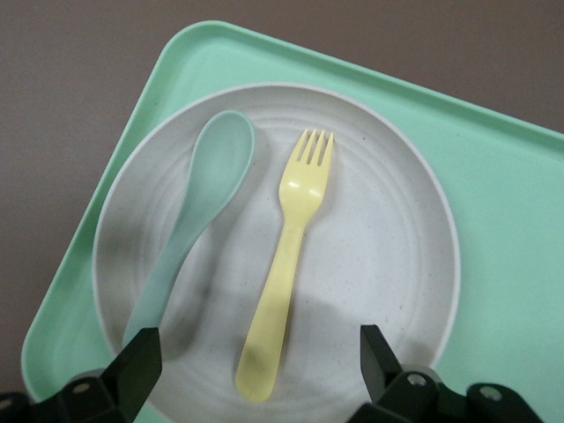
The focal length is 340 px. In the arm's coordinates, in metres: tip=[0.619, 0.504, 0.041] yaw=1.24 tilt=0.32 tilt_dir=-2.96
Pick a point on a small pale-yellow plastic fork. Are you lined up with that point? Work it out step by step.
Small pale-yellow plastic fork: at (287, 261)
Spot straight below the gripper: (270, 328)
Offset right in the picture ~ 0.010 m
Offset up in the picture ~ 0.036 m
Picture right, in the arm's axes = (cos(yaw), sin(yaw)) = (cos(1.24), sin(1.24)) = (0.325, 0.946)
Picture up, in the arm's axes = (-sin(yaw), cos(yaw)) = (-0.946, 0.325)
Move = offset right * picture right + offset up * picture up = 0.010 * (0.325, 0.946) + 0.036 * (-0.946, 0.325) = (-0.031, 0.021) m
Goal = tip + move = (0.619, 0.504) + (-0.031, 0.021) = (0.588, 0.525) m
Distance to move = sqrt((-0.031)**2 + 0.021**2) = 0.037 m
Lined up (within 0.02 m)? 0.037 >= 0.02, so no
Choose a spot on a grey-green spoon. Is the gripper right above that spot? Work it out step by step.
Grey-green spoon: at (194, 220)
Spot straight below the gripper: (270, 328)
Offset right in the picture ~ -0.039 m
Offset up in the picture ~ 0.059 m
Picture right, in the arm's axes = (cos(yaw), sin(yaw)) = (cos(1.24), sin(1.24)) = (0.325, 0.946)
Picture up, in the arm's axes = (-sin(yaw), cos(yaw)) = (-0.946, 0.325)
Move = offset right * picture right + offset up * picture up = -0.039 * (0.325, 0.946) + 0.059 * (-0.946, 0.325) = (-0.068, -0.018) m
Goal = tip + move = (0.619, 0.504) + (-0.068, -0.018) = (0.551, 0.486) m
Distance to move = sqrt((-0.068)**2 + (-0.018)**2) = 0.070 m
Lined up (within 0.02 m)? 0.070 >= 0.02, so no
